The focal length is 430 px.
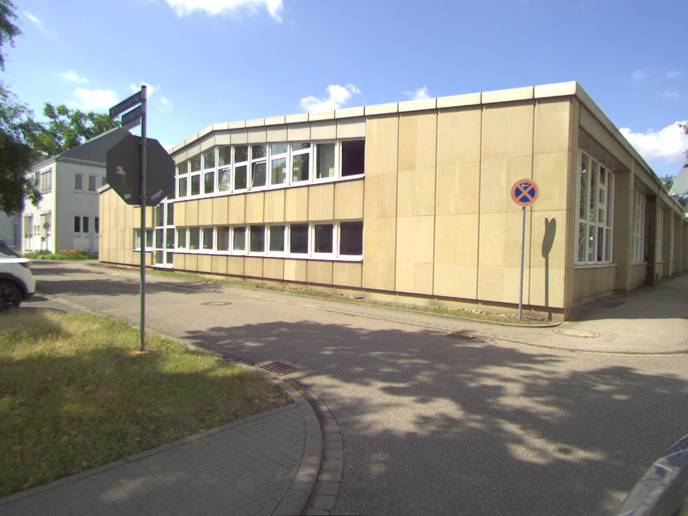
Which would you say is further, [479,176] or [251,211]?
[251,211]

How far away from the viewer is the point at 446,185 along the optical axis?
1136cm

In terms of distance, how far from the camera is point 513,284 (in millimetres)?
10242

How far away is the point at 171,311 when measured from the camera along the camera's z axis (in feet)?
31.6

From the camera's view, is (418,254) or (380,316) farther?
(418,254)

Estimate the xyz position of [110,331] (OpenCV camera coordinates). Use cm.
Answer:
(-383, 117, 685)

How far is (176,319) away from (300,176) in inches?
398

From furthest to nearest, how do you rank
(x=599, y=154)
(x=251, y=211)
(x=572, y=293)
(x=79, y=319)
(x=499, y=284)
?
1. (x=251, y=211)
2. (x=599, y=154)
3. (x=499, y=284)
4. (x=572, y=293)
5. (x=79, y=319)

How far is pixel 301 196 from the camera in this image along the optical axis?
49.1 feet

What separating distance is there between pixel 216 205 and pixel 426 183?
1042 centimetres

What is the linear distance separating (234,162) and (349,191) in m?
6.89

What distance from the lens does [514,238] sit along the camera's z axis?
402 inches

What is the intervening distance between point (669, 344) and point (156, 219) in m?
22.3

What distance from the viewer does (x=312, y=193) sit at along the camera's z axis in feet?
48.0

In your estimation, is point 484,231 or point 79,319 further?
point 484,231

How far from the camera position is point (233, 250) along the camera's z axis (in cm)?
1803

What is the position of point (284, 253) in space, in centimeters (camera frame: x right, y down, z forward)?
(-226, -17, 1586)

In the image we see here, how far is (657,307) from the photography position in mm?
11700

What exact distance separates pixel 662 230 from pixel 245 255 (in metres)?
24.6

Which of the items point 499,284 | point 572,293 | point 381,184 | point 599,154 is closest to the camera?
point 572,293

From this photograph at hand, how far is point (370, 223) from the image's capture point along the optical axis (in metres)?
13.0

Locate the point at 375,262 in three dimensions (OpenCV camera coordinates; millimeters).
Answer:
(932, 132, 12860)

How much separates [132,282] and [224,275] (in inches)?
144
